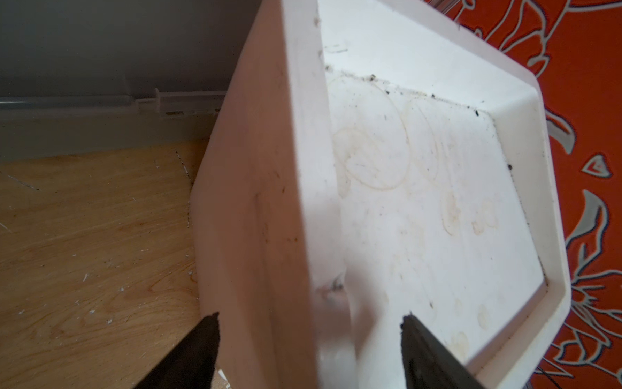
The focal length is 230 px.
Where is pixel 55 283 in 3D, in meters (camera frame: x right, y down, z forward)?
(-0.244, 0.079, 0.218)

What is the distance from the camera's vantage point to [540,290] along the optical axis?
19.7 cm

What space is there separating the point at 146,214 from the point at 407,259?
28.2 centimetres

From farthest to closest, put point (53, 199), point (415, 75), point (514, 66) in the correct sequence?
point (53, 199)
point (514, 66)
point (415, 75)

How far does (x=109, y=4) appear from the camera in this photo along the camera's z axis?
0.129 meters

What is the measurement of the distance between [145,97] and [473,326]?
28.5cm

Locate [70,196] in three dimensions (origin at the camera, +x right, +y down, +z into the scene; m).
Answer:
(-0.249, 0.003, 0.237)

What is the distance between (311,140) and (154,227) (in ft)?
0.889

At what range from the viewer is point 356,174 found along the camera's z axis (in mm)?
117

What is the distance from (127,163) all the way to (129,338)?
0.583 feet

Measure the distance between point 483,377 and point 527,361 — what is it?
0.126 ft

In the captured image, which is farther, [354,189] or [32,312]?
[32,312]

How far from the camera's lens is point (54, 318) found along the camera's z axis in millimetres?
212

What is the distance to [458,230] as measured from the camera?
0.153m

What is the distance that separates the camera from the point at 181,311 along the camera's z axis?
26.5 centimetres

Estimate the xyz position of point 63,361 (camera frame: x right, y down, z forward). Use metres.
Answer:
(-0.226, 0.143, 0.210)

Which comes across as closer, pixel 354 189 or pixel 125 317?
pixel 354 189

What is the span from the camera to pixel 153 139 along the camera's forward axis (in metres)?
0.265

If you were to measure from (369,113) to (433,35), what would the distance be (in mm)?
45

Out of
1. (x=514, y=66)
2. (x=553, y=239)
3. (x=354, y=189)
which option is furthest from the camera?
(x=553, y=239)

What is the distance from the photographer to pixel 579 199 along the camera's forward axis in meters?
0.479

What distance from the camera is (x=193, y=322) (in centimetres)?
26.9

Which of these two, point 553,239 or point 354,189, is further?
point 553,239
